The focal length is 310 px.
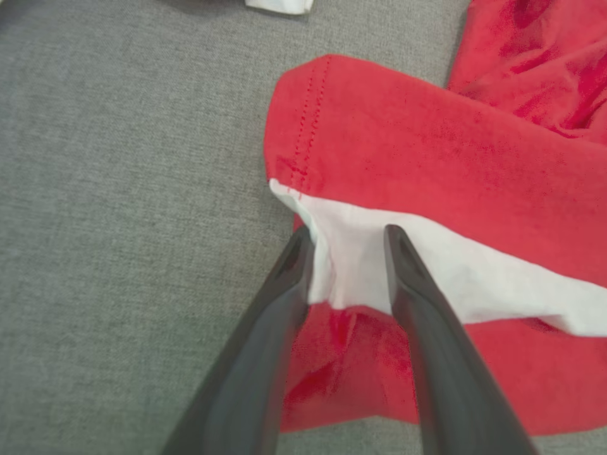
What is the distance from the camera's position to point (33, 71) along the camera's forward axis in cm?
12.5

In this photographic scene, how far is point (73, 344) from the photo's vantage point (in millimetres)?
106

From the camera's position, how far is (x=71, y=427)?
0.334 feet

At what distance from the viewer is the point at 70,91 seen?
0.125m

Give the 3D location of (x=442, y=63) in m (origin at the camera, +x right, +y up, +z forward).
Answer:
(0.076, 0.090, 0.159)

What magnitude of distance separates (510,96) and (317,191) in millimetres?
115

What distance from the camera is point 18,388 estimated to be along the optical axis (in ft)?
0.334

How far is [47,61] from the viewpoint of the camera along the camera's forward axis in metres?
0.126

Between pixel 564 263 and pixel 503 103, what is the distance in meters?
0.083

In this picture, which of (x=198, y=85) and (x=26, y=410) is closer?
(x=26, y=410)

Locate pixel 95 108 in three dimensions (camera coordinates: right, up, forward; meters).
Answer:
(-0.079, 0.046, 0.124)

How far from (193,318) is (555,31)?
0.230m

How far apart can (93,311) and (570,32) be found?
0.879ft

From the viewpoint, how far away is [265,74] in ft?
0.454

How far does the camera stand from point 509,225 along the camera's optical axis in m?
0.127

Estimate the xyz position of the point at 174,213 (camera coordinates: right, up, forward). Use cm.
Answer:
(-4.7, 0.5, 11.9)

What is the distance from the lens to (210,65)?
13.6 cm

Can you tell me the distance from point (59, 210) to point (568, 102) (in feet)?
0.770

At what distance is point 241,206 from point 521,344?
12.9 centimetres
